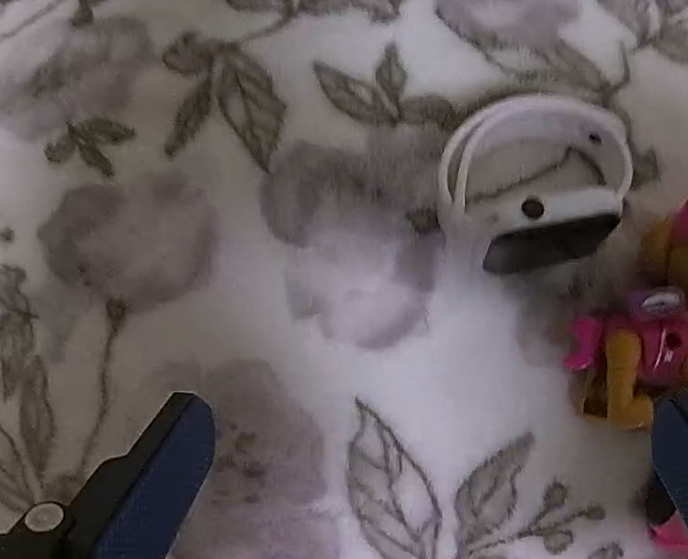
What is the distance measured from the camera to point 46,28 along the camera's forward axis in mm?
190

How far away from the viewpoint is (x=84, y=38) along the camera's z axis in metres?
0.186

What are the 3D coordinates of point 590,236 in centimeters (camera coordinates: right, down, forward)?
(6.4, -1.1, 13.8)

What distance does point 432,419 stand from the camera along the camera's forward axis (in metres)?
0.154

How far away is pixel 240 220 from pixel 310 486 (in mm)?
80

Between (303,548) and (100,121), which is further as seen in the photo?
(100,121)

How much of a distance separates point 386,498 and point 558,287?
7.9 centimetres

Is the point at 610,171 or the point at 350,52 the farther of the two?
the point at 350,52

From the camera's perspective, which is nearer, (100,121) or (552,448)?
(552,448)

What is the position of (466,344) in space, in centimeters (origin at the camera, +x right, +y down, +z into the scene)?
(3.4, 1.9, 15.6)

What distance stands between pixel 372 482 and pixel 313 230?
7.4cm

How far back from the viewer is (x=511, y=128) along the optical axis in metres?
0.158

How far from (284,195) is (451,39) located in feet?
0.248

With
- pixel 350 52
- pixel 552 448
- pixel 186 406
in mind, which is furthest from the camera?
pixel 350 52

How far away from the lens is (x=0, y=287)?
0.172 meters

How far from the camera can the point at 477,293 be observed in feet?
0.520

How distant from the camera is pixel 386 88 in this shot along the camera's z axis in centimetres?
17.1

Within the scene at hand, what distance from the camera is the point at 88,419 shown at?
16.2cm

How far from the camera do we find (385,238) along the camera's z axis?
16.3cm

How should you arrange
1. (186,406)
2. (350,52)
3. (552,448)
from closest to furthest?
(186,406) → (552,448) → (350,52)

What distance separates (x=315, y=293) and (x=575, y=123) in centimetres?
9.2

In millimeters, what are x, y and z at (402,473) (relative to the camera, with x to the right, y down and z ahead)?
(15, 55, 152)

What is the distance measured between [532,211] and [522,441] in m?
0.067
